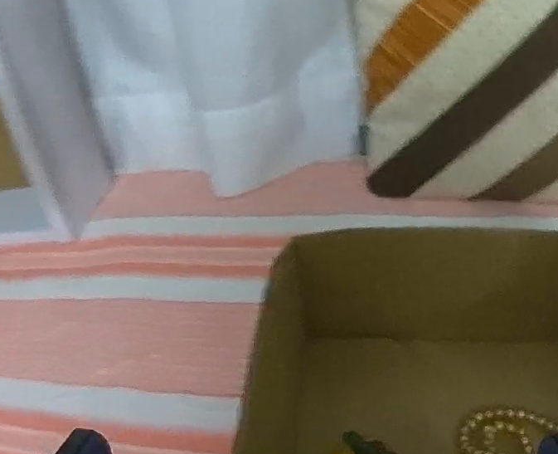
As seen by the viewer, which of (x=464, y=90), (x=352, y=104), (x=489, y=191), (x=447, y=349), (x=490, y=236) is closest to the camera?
(x=490, y=236)

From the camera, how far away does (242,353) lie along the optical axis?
34.4 cm

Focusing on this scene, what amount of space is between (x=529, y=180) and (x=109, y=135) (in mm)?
428

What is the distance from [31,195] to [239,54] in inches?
11.64

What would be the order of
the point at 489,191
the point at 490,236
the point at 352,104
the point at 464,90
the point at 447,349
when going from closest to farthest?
the point at 490,236, the point at 447,349, the point at 464,90, the point at 489,191, the point at 352,104

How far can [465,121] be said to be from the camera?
1.309ft

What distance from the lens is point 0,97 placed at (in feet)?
1.24

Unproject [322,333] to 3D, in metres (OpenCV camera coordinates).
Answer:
(0.029, 0.070, 0.331)

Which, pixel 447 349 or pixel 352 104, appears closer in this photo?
pixel 447 349

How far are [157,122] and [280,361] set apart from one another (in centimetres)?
33.8

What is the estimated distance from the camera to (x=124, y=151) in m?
0.54

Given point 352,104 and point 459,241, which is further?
point 352,104

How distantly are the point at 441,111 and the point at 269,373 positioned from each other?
0.883ft

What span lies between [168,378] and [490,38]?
34.9cm

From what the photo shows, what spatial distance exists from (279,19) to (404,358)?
0.29 m

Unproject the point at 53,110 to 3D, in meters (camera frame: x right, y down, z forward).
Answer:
(-0.210, -0.112, 0.436)

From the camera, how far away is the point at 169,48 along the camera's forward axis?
1.512 feet

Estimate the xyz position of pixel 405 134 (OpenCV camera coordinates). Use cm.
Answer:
(10.8, -8.2, 42.8)

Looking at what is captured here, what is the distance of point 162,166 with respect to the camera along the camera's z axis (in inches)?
21.60

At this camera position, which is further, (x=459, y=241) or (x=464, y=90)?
(x=464, y=90)

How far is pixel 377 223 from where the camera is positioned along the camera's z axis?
0.44m

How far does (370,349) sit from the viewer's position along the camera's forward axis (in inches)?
12.72

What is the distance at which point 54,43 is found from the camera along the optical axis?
0.43 meters
